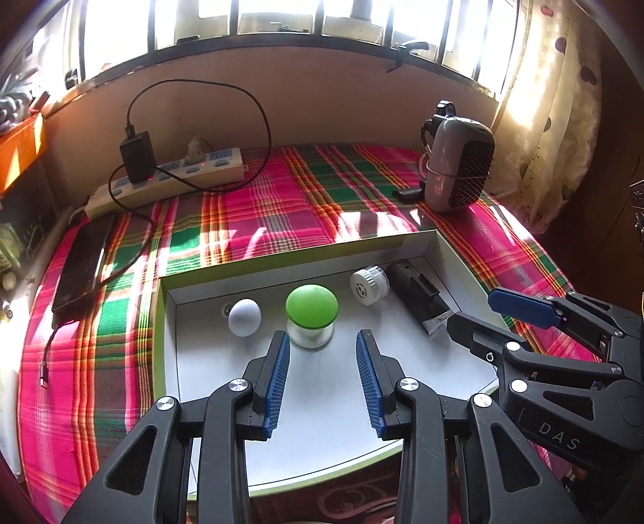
In reality, the white ball at column 244, row 319 is 2.2cm wide.
The scene depth at the white ball at column 244, row 319 is 15.4cm.
